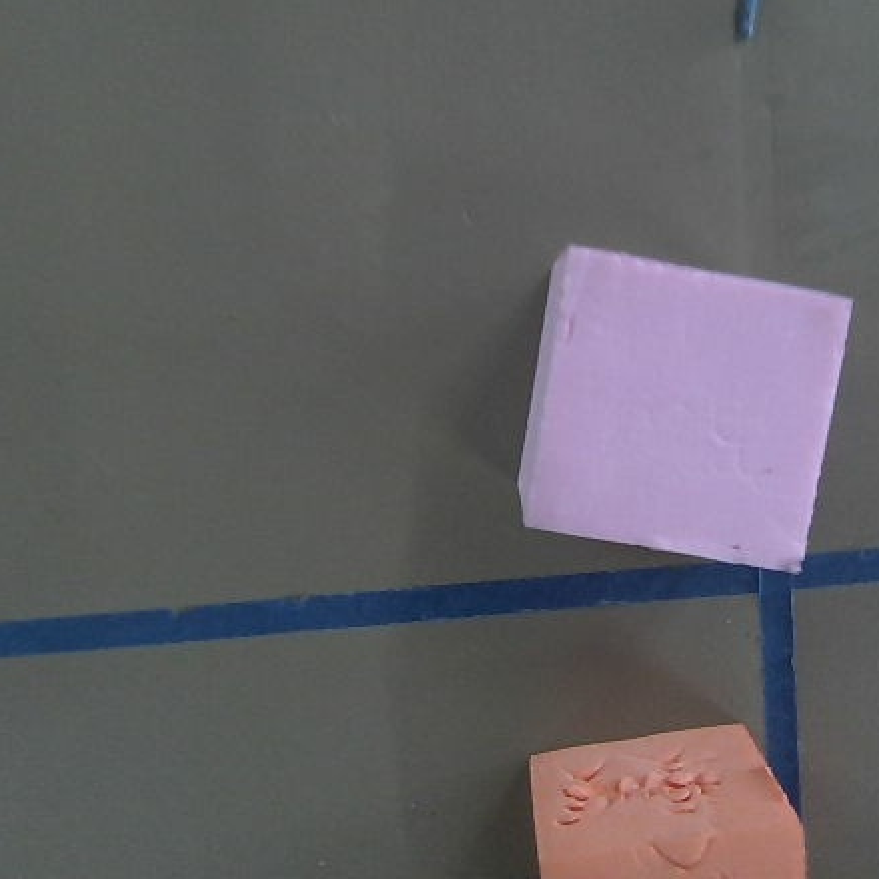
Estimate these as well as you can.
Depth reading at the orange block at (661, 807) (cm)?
21.9 cm

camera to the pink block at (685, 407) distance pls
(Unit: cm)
19.6 cm

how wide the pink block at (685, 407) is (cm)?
6.4 cm

